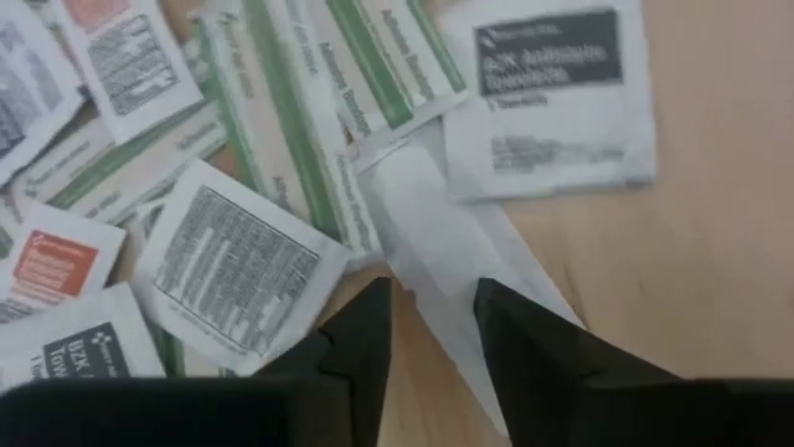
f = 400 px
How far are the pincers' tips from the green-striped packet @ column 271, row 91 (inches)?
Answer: 3 in
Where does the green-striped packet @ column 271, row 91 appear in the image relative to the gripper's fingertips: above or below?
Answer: above
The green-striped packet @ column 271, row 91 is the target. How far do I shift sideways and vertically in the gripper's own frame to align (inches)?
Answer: left: 2 in and up: 2 in
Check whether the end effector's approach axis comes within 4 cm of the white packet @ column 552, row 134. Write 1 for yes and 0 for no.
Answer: 0
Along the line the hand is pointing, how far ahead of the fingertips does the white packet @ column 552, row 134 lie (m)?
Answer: 0.01 m
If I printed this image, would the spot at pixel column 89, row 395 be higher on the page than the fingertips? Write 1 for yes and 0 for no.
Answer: 0
